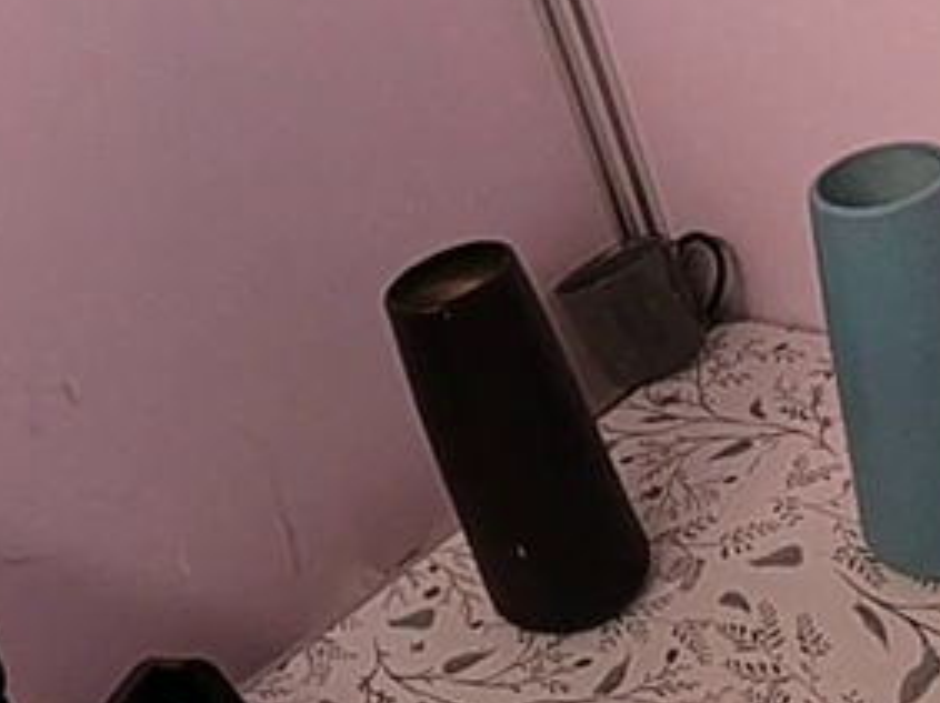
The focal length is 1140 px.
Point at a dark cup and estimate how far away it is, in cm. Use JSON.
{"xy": [638, 304], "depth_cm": 82.5}
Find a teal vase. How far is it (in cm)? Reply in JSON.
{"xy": [935, 418], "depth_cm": 49.8}
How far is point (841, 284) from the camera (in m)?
0.493
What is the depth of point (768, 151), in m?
0.756
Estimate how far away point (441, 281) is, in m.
0.570
